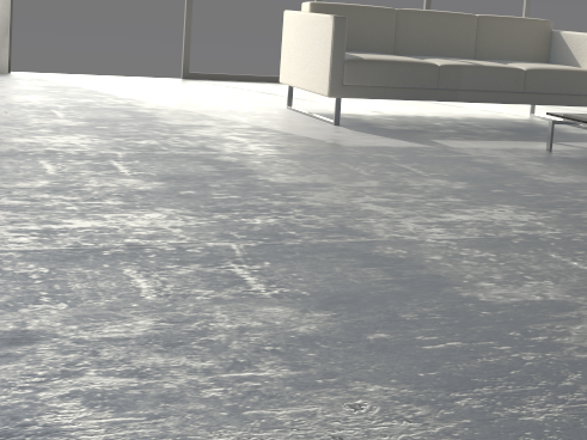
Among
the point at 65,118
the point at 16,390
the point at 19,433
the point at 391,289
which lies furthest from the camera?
the point at 65,118

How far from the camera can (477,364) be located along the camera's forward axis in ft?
6.69

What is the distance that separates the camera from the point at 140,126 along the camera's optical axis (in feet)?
16.9

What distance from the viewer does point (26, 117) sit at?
518 cm

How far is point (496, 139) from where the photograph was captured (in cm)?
561

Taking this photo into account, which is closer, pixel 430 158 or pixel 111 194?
pixel 111 194

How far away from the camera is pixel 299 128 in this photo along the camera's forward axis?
5487mm

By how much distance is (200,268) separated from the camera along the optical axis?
262 cm

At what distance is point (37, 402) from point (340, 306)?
2.63 ft

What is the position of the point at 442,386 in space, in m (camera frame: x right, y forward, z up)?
(0.27, 1.91, -0.30)

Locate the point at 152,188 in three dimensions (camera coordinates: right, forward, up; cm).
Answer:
(-47, 360, 11)

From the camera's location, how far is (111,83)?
727cm

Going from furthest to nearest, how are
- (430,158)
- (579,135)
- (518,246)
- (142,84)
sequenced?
1. (142,84)
2. (579,135)
3. (430,158)
4. (518,246)

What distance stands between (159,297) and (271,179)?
5.23 ft

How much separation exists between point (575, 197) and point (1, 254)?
2.20 meters

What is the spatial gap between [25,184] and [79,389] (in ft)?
6.01

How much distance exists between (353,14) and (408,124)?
30.7 inches

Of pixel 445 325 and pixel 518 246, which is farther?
pixel 518 246

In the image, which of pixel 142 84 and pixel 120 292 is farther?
pixel 142 84

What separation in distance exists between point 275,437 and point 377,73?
4230mm

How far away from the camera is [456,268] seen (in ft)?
9.08

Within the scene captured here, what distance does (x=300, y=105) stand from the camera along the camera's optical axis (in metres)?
6.64

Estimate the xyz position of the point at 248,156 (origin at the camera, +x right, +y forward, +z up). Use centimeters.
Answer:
(-19, 444, 27)
